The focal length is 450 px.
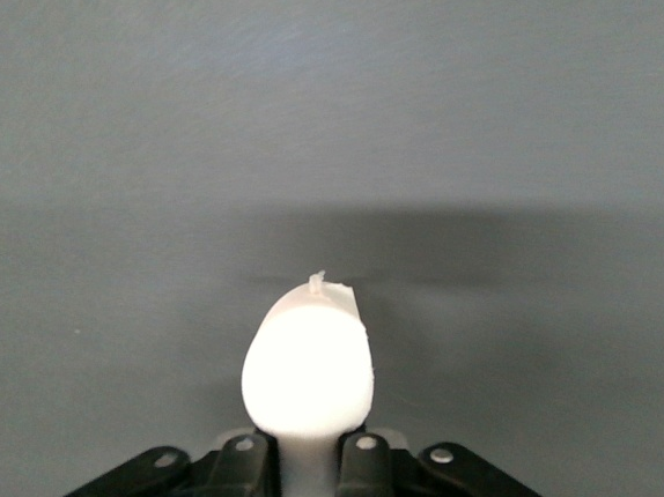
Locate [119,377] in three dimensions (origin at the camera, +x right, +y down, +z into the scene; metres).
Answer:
(-0.088, 0.054, 0.187)

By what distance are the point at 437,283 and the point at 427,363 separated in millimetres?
33

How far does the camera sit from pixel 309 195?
0.17m

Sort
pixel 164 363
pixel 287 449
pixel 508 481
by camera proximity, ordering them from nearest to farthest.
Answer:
pixel 508 481 < pixel 287 449 < pixel 164 363

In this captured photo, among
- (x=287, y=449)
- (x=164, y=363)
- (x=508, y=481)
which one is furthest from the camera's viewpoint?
(x=164, y=363)

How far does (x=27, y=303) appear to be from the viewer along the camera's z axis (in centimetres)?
18.2

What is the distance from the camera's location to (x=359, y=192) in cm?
16.5

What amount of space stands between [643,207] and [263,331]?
0.469 ft

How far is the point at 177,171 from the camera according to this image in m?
0.17

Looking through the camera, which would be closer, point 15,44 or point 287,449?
point 287,449

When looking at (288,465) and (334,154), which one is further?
(334,154)

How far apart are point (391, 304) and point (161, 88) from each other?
0.377ft

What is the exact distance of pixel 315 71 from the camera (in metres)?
0.16

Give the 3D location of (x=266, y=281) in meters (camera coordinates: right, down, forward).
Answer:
(-0.025, 0.013, 0.174)

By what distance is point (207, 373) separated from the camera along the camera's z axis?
184mm

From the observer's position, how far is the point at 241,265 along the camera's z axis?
173 millimetres

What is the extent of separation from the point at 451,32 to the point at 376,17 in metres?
0.03

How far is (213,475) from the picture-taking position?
10.4cm

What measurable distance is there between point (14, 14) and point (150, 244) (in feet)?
0.29

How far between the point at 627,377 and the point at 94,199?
22.0 centimetres

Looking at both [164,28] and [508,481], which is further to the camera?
[164,28]

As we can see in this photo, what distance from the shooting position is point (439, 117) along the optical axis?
157 mm

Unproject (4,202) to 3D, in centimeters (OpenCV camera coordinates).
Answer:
(-12.5, -1.7, 17.4)
